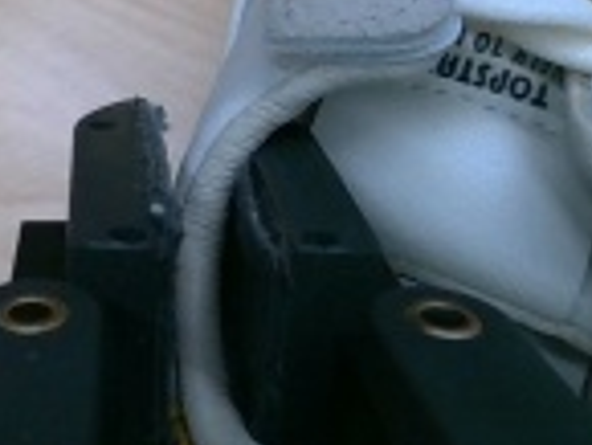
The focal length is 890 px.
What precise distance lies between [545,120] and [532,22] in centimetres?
1.1

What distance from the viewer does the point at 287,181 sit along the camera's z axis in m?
0.089

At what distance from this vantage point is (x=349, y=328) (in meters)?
0.081

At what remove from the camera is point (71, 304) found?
74 millimetres

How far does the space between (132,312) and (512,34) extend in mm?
47

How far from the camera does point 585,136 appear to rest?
0.095 metres

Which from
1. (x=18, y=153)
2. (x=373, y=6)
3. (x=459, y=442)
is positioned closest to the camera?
(x=459, y=442)

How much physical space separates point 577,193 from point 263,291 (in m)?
0.036

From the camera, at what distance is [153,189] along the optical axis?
8.9 cm

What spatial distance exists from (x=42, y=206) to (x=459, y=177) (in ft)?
0.381

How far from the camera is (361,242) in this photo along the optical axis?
81mm

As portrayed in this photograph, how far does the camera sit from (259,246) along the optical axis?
0.084 metres

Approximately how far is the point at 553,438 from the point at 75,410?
0.105 feet

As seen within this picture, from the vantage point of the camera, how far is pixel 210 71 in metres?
0.209

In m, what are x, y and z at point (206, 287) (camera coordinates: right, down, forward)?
(-0.010, 0.007, 0.093)

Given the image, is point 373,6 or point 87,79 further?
point 87,79

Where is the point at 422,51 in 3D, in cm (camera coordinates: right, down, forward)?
(1.1, -1.6, 8.6)

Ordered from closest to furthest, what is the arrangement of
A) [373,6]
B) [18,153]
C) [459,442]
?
[459,442], [373,6], [18,153]

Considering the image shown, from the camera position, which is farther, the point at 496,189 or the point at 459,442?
the point at 496,189

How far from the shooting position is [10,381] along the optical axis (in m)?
0.063

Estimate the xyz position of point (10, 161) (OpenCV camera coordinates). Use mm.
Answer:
(-64, -13, 192)

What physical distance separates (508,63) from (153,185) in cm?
3.9
